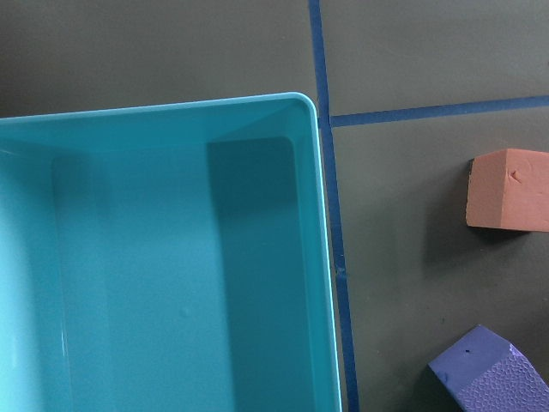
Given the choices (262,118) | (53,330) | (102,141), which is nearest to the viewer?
(262,118)

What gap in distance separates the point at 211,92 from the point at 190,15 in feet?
0.237

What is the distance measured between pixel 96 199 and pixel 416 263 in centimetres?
29.4

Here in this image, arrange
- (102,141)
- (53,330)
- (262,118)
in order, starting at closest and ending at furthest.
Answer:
(262,118)
(102,141)
(53,330)

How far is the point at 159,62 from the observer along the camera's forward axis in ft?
1.180

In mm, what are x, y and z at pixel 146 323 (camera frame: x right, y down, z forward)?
(-116, 104, 360)

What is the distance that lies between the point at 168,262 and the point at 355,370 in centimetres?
19.6

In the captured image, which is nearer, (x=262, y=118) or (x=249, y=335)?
(x=262, y=118)

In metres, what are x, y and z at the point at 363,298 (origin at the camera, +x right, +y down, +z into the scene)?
(0.080, 0.081, 0.361)

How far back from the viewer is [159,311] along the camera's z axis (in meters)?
0.360

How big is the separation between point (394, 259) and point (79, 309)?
28.8 cm

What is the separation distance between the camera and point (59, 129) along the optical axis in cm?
27.9

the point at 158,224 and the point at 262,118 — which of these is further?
the point at 158,224

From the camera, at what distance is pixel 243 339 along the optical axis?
0.360 m

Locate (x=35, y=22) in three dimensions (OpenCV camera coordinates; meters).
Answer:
(-0.217, -0.168, 0.360)

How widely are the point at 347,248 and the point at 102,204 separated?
0.224m

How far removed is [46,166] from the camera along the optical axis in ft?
1.158

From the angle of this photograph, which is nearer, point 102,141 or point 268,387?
point 102,141

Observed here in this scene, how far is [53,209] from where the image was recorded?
1.171 feet

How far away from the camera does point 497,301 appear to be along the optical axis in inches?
14.23

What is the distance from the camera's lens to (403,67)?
360mm

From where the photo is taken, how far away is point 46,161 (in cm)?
35.3

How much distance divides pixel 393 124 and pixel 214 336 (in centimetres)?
25.0
